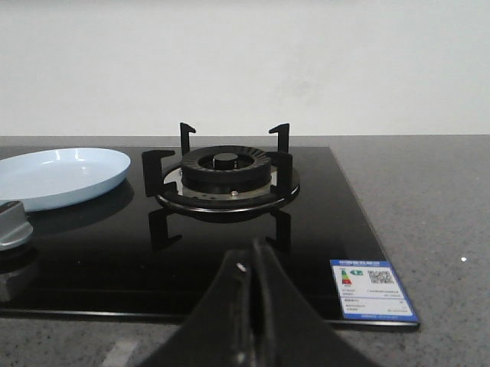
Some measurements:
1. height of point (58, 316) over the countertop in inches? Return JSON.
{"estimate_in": 0.0}
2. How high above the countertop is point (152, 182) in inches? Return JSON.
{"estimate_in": 1.2}
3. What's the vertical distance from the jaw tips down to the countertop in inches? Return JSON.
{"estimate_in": 4.1}
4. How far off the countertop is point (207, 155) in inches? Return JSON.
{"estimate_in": 1.4}
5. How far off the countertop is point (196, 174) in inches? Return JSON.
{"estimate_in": 1.3}
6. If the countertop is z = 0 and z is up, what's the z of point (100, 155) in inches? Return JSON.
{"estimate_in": 0.8}
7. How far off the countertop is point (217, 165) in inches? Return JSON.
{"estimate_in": 1.3}
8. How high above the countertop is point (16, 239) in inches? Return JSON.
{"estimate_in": 0.9}
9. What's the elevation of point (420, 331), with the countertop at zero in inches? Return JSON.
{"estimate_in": 0.0}
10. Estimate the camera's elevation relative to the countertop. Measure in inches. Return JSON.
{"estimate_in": 6.9}
